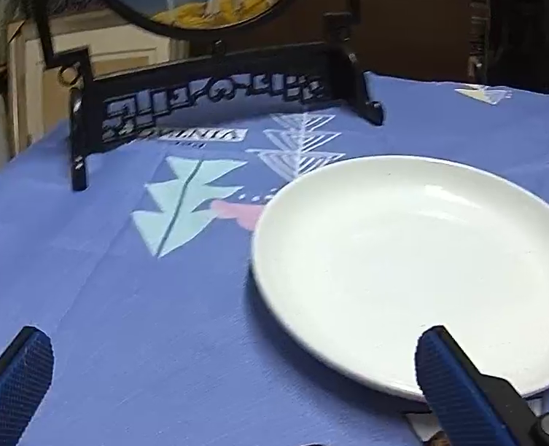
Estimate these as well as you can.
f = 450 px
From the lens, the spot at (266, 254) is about 29.2 centimeters away.
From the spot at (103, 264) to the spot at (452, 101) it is 54.6 centimeters.
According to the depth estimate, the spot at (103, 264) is 33.0 centimeters from the camera.
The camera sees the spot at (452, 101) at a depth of 62.7 centimeters.
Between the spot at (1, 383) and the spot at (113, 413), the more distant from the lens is the spot at (113, 413).
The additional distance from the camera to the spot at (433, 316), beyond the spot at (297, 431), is 6.0 centimeters.
